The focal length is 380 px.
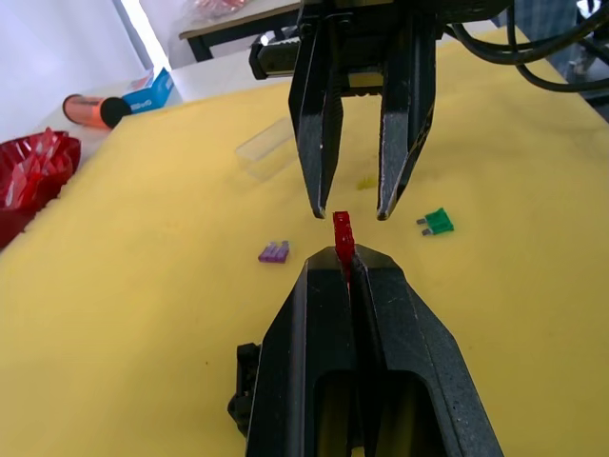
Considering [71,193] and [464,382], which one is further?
[71,193]

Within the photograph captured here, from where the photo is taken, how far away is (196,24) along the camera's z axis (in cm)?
115.7

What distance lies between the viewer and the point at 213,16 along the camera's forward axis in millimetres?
1166

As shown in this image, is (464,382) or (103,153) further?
(103,153)

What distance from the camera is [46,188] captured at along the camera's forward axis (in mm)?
398

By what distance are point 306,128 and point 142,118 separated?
1.565 feet

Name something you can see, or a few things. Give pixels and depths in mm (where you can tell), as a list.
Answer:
- clear cover [264, 149]
- red fuse [343, 233]: 95 mm
- purplish fuse [274, 253]: 247 mm

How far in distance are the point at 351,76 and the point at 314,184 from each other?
0.192 feet

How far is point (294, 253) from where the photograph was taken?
9.76 inches

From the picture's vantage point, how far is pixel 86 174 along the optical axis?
17.27 inches

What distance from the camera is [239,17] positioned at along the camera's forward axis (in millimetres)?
1093

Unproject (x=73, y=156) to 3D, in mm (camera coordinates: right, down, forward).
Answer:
(-284, -79, 453)

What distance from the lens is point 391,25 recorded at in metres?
0.133

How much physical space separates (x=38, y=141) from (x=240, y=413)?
0.507 metres

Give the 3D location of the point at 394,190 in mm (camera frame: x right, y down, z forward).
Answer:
(26, -9, 111)

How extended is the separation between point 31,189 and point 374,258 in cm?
43.0

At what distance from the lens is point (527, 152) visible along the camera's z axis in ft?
0.848

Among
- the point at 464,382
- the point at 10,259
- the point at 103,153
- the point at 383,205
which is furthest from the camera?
the point at 103,153
